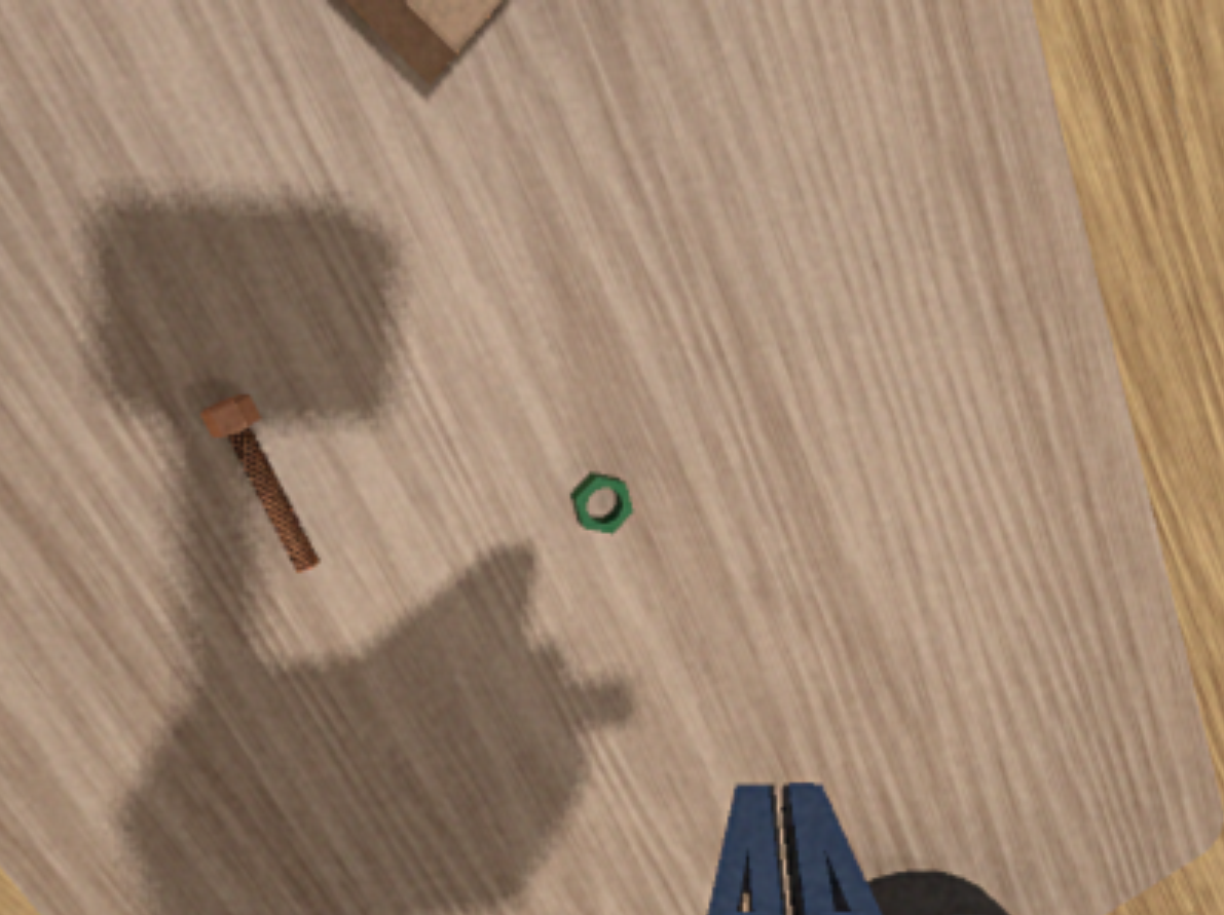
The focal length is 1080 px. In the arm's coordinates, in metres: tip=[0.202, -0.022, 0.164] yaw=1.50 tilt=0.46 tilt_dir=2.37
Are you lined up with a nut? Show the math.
Nut: pixel (612, 516)
Going straight down, the gripper lands at: (521, 478)
Offset right in the image ≈ 0.021 m
Offset up in the image ≈ -0.011 m
Image right, in the arm's axes = (cos(yaw), sin(yaw)) = (cos(1.50), sin(1.50)) = (0.071, 0.997)
Image up, in the arm's axes = (-sin(yaw), cos(yaw)) = (-0.997, 0.071)
Move = offset right × image right + offset up × image up = 0.021 × (0.071, 0.997) + (-0.011) × (-0.997, 0.071) = (0.012, 0.020) m
New position = tip + move = (0.202, -0.022) + (0.012, 0.020) = (0.214, -0.002) m
Length of the move = √(0.012² + 0.020²) = 0.023 m
Lined up (within 0.02 m)? 0.023 ≥ 0.02, so no
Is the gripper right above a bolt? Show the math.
Bolt: pixel (260, 475)
Going straight down, the gripper lands at: (521, 478)
Offset right in the image ≈ -0.058 m
Offset up in the image ≈ 0.006 m
Image right, in the arm's axes = (cos(yaw), sin(yaw)) = (cos(1.50), sin(1.50)) = (0.071, 0.997)
Image up, in the arm's axes = (-sin(yaw), cos(yaw)) = (-0.997, 0.071)
Move = offset right × image right + offset up × image up = -0.058 × (0.071, 0.997) + 0.006 × (-0.997, 0.071) = (-0.010, -0.057) m
New position = tip + move = (0.202, -0.022) + (-0.010, -0.057) = (0.192, -0.079) m
Length of the move = √((-0.010)² + (-0.057)²) = 0.058 m
Lined up (within 0.02 m)? 0.058 ≥ 0.02, so no
